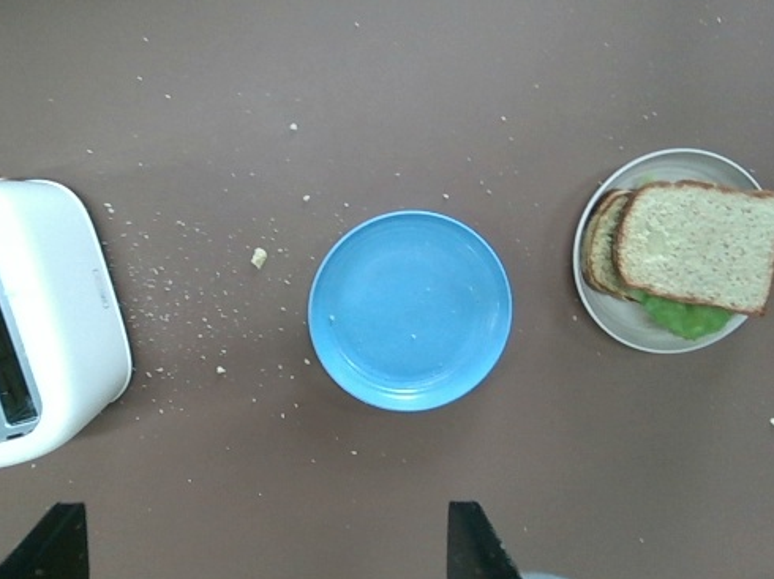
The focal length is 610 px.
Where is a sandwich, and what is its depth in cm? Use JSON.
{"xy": [684, 250], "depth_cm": 54.4}
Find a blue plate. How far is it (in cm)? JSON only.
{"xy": [409, 310], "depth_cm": 60.7}
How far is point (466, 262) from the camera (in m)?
0.593
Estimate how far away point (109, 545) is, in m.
0.651
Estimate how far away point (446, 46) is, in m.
0.577
